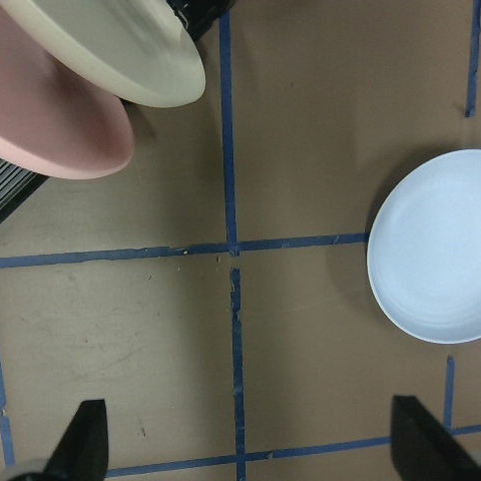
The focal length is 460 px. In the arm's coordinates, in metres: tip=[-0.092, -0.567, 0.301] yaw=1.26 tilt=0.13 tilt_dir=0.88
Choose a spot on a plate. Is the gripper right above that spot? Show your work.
Plate: at (448, 248)
Spot straight below the gripper: (186, 252)
Error right in the picture ~ 0.276 m
Error up in the picture ~ -0.008 m
Picture right, in the arm's axes = (cos(yaw), sin(yaw)) = (cos(1.26), sin(1.26)) = (0.306, 0.952)
Picture up, in the arm's axes = (-sin(yaw), cos(yaw)) = (-0.952, 0.306)
Move = error right * picture right + error up * picture up = 0.276 * (0.306, 0.952) + (-0.008) * (-0.952, 0.306) = (0.092, 0.260) m
Target = tip + move = (-0.092, -0.567) + (0.092, 0.260) = (0.000, -0.307) m
Length of the move = sqrt(0.092**2 + 0.260**2) = 0.276 m
Lined up (within 0.02 m)? 0.276 >= 0.02, so no
